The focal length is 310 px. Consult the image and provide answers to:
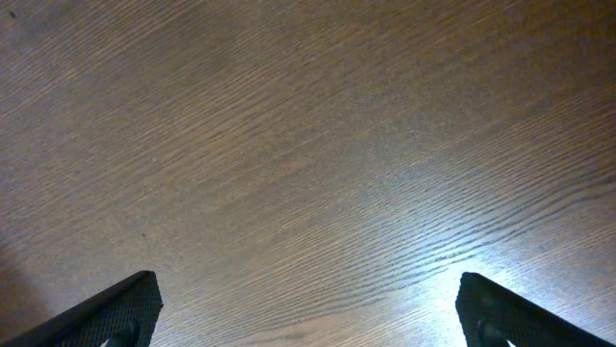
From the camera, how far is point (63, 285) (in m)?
0.267

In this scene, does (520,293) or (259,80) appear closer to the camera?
(259,80)

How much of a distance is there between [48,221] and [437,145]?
1.056ft

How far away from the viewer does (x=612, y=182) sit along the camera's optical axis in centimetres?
24.2

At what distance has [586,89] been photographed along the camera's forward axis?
0.230 meters

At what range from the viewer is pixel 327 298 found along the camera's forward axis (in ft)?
0.868

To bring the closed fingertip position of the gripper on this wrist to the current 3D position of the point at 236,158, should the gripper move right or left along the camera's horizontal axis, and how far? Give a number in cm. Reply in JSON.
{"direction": "left", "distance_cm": 5.4}

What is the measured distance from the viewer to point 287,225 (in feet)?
0.835

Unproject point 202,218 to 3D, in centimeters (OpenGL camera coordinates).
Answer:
(-8.4, -3.8, -25.5)

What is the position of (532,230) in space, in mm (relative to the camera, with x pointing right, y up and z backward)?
(184, -47, -250)

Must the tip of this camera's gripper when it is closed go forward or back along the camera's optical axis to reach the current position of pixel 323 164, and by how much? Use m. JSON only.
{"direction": "forward", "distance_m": 0.150}

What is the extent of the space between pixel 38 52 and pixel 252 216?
0.204m

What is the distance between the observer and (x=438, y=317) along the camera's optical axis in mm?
265

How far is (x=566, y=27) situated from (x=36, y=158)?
1.365 feet

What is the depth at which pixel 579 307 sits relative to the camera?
10.26 inches

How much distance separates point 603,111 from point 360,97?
18.3 centimetres

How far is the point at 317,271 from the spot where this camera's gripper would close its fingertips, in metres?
0.173

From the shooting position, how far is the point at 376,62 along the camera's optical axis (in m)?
0.231

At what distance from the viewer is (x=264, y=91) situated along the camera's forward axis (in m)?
0.236

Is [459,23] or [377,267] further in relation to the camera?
[377,267]

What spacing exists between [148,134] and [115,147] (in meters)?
0.029

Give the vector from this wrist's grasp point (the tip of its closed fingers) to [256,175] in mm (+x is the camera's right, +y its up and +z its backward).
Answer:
(-38, 32, -153)

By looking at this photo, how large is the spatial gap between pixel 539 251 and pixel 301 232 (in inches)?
7.68

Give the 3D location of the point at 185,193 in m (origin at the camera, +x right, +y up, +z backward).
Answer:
(-0.097, -0.017, -0.251)
